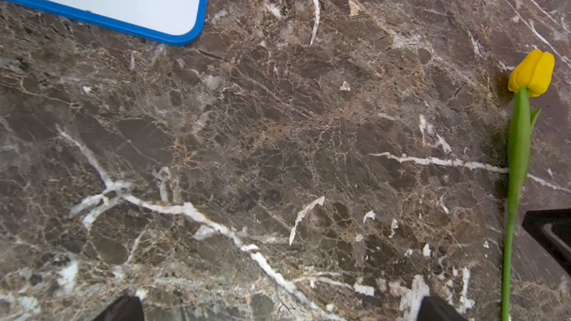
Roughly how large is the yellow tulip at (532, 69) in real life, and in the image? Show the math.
Actual size ≈ 4.0 cm
Edge pixels: (527, 89), (537, 50)
Size in the image = sqrt((537 - 527)^2 + (89 - 50)^2) = 40 px
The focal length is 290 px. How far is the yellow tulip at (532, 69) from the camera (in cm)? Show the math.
Depth = focal length * actual size / size in the image = 290 * 4.0 / 40 = 29.0 cm
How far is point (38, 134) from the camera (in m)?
0.168
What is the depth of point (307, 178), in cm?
22.0
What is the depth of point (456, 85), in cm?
29.5
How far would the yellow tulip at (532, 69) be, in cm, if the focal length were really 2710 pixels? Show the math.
Depth = focal length * actual size / size in the image = 2710 * 4.0 / 40 = 271.0 cm
